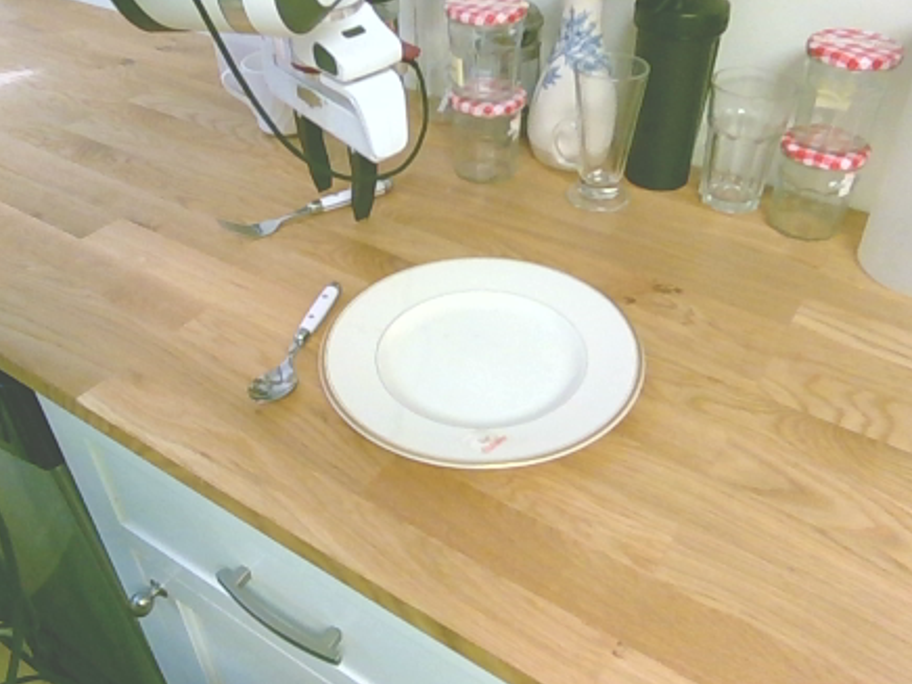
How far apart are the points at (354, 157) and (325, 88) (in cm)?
6.8
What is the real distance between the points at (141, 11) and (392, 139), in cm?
22.4
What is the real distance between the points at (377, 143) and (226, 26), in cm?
16.0
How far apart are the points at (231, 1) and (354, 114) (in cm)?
15.9
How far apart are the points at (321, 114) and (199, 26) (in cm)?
16.6
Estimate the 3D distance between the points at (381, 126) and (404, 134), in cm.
2.8
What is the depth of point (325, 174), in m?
0.889
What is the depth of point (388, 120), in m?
0.726
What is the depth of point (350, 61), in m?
0.688
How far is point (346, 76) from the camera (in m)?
0.690
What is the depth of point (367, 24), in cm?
71.7
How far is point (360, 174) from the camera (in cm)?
79.4
